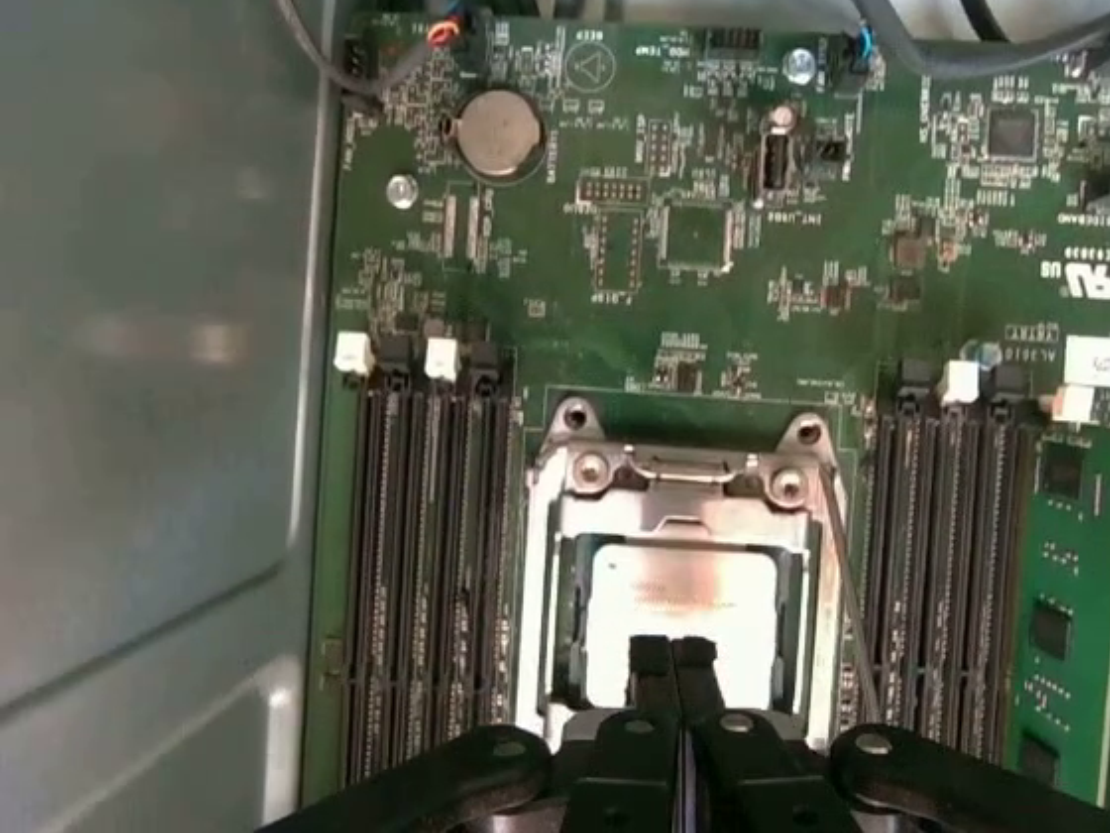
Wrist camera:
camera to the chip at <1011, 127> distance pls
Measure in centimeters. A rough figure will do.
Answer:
Approximately 19 cm.
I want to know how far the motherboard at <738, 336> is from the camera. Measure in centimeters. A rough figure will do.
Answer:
That's 19 cm.
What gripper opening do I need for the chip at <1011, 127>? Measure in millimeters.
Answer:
Somewhere near 12 mm.
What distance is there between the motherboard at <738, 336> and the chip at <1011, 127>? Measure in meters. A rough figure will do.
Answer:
Looks like 0.08 m.
